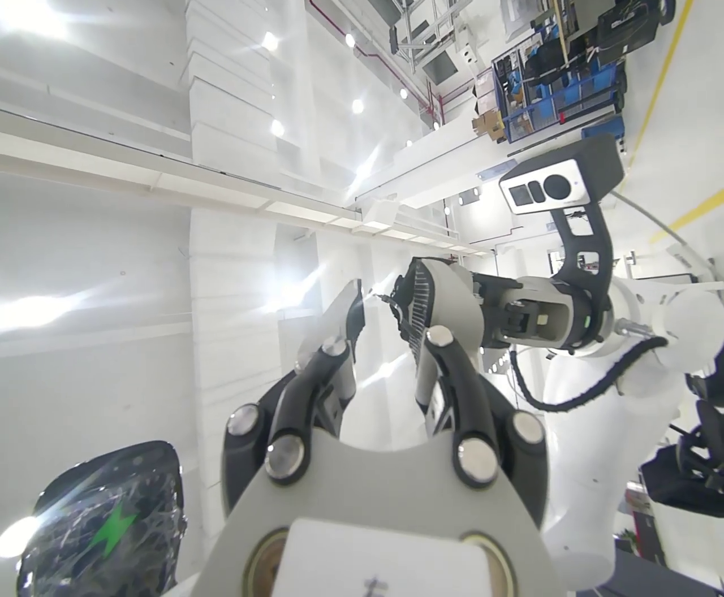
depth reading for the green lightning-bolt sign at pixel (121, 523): 0.34 meters.
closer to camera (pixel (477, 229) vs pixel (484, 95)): Pixel (484, 95).
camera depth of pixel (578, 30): 2.58 meters.
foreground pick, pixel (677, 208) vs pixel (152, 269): Pixel (677, 208).
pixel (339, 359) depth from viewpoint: 0.09 meters.
